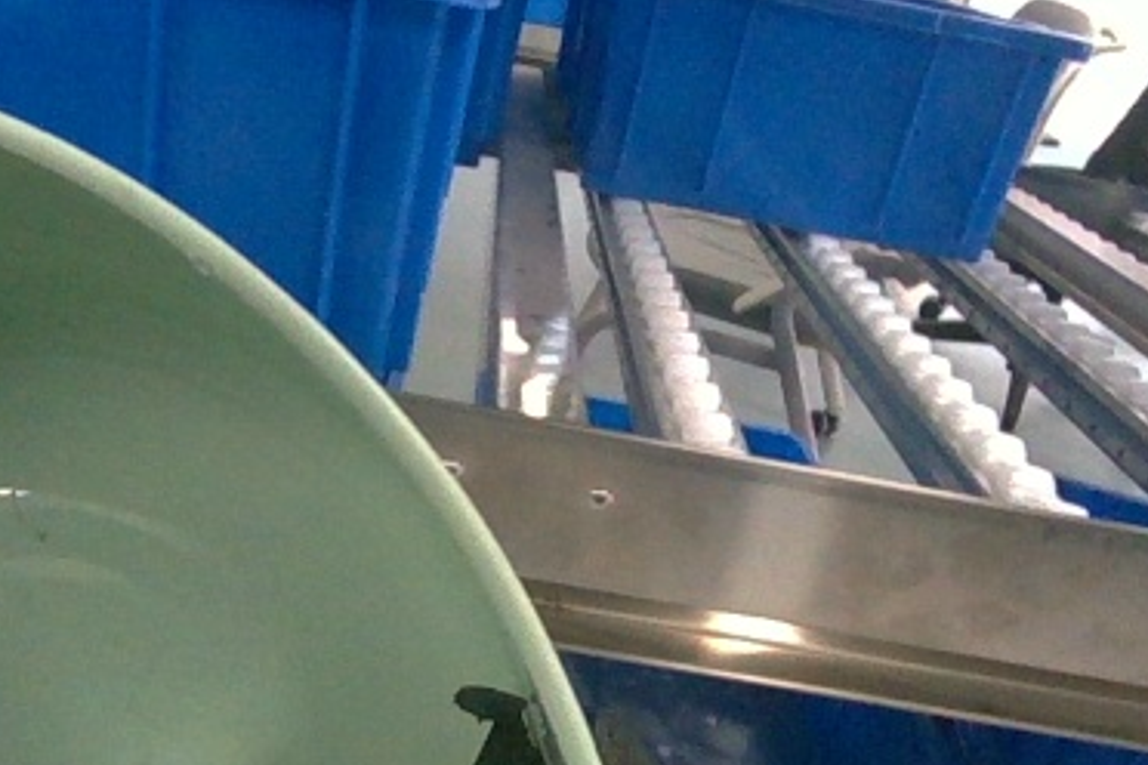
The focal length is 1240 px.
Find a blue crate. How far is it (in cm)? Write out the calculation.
Position in the image: (748, 87)
Edge pixels: (564, 52), (1030, 145)
Apparent size = √((1030 − 564)² + (145 − 52)²) = 475 px
True size ≈ 35.4 cm
Depth = focal length × true size / apparent size = 1240 × 35.4 / 475 = 92.4 cm
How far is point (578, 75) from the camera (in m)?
0.98
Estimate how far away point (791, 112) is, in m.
0.89
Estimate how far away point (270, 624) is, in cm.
11.2
